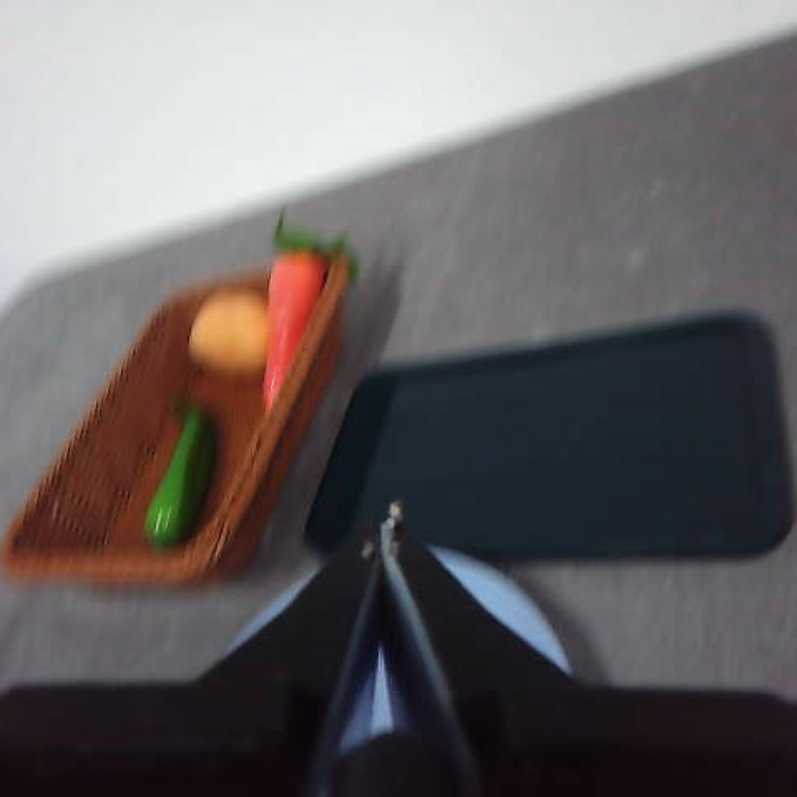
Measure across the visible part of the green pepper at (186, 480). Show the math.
Real size ≈ 3.0 cm
Edges: (166, 473), (209, 488)
Apparent size = sqrt((209 - 166)^2 + (488 - 473)^2) = 46 px
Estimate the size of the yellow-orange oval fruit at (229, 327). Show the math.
Real size ≈ 6.3 cm
Edges: (229, 291), (229, 372)
Apparent size = 372 - 291 = 81 px
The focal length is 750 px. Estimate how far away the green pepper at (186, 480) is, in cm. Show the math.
Depth = focal length * real size / apparent size = 750 * 3.0 / 46 = 48.9 cm
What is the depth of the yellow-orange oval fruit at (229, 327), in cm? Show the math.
Depth = focal length * real size / apparent size = 750 * 6.3 / 81 = 58.3 cm
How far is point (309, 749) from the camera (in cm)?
6.8
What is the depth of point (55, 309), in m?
0.91
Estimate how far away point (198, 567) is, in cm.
40.2
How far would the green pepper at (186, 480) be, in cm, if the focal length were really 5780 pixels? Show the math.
Depth = focal length * real size / apparent size = 5780 * 3.0 / 46 = 377.0 cm
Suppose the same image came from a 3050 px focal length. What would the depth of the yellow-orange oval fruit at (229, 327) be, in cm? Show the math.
Depth = focal length * real size / apparent size = 3050 * 6.3 / 81 = 237.2 cm
